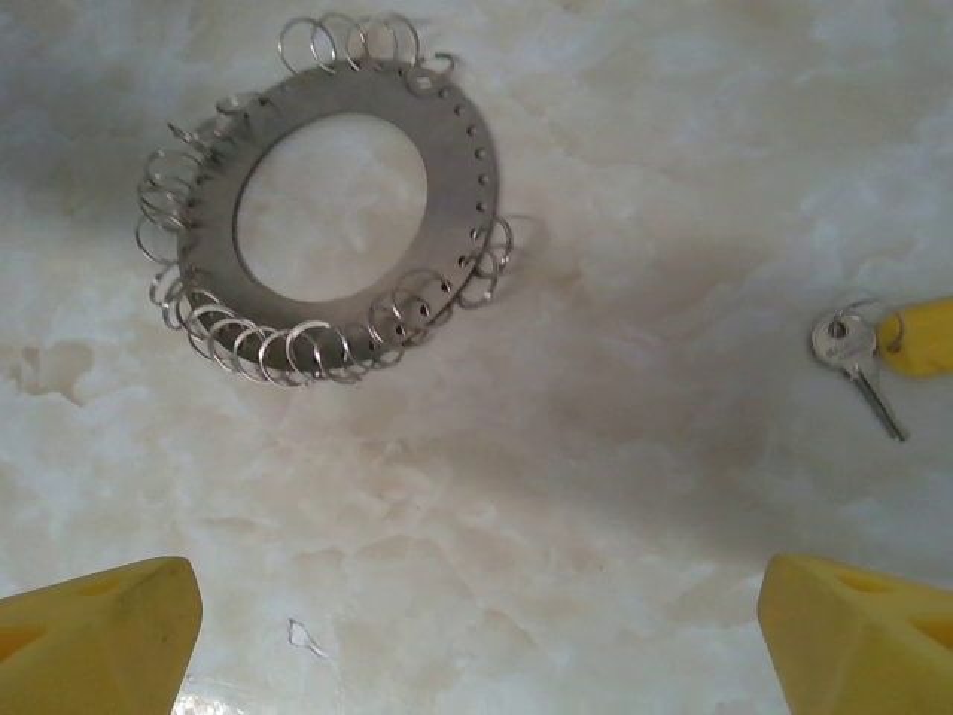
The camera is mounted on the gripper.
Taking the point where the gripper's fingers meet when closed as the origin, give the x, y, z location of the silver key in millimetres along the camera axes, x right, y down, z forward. (114, -43, 89)
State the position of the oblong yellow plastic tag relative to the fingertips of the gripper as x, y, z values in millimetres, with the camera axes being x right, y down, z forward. (133, -40, 82)
